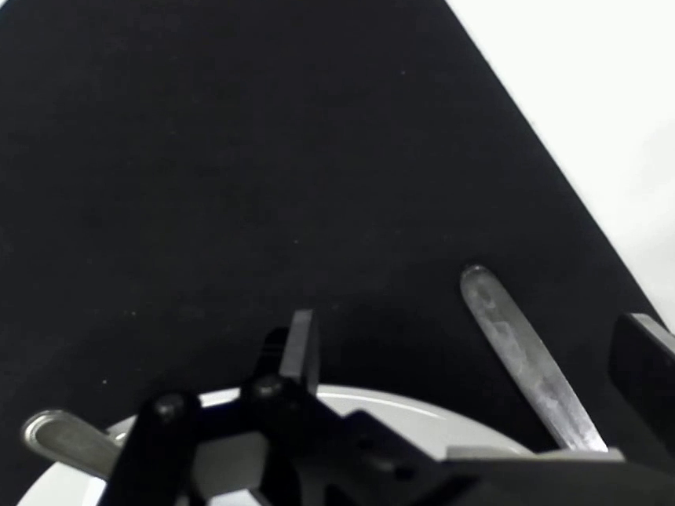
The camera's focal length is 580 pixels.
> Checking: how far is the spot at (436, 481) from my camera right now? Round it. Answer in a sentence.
The distance from the camera to the spot at (436, 481) is 0.08 m.
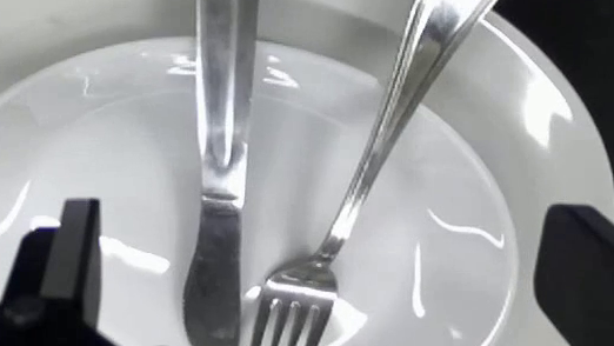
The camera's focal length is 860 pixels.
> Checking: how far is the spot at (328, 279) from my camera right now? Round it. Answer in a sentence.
The distance from the camera to the spot at (328, 279) is 0.30 m.
